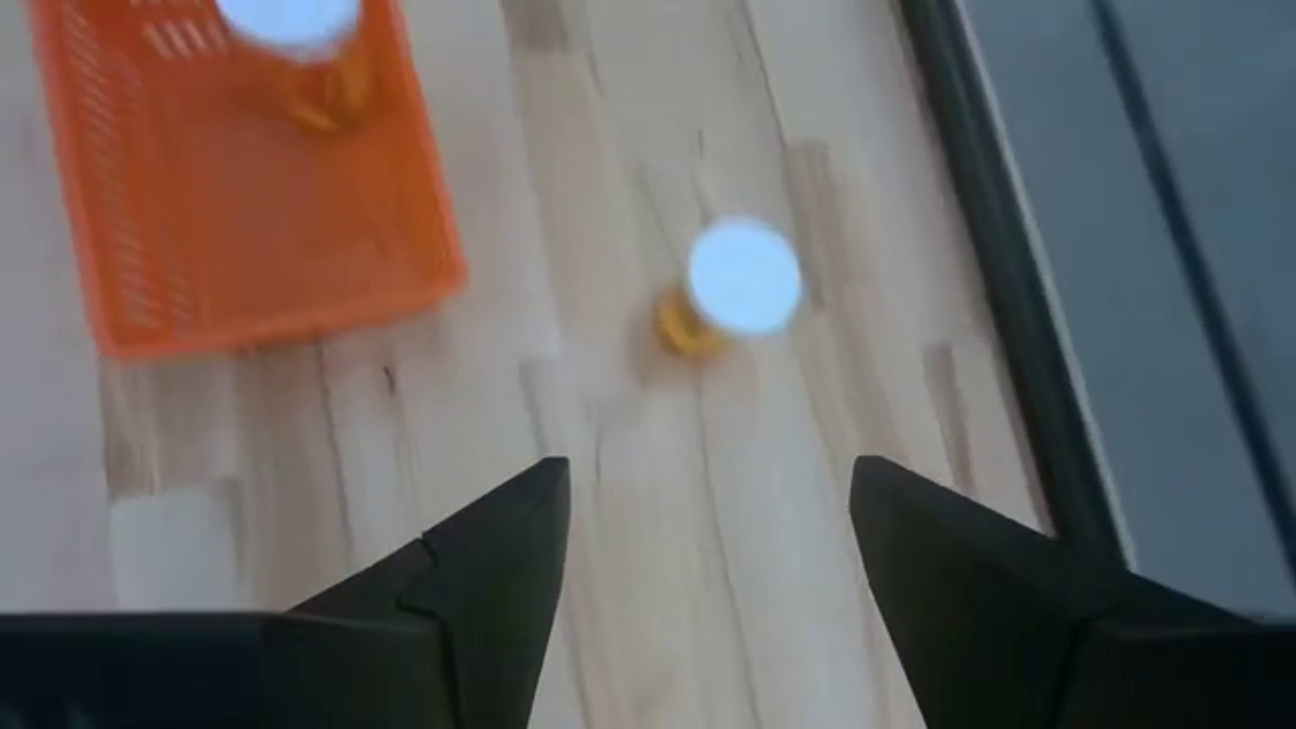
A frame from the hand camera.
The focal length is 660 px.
1. How far into the scene is the orange basket seen at column 264, row 231, counting from the camera? Round it. Reply in plain English.
I'd say 27 cm.
2. How far into the scene is the small pill bottle seen at column 298, row 39, counting from the camera? Round it. Reply in plain English.
I'd say 22 cm.
3. How far into the scene is the white cap seen at column 744, row 272, counting from the camera? Round it. Reply in plain English.
I'd say 24 cm.
4. Exceeds 11 cm in width: the white cap seen at column 744, row 272? Answer yes or no.
no
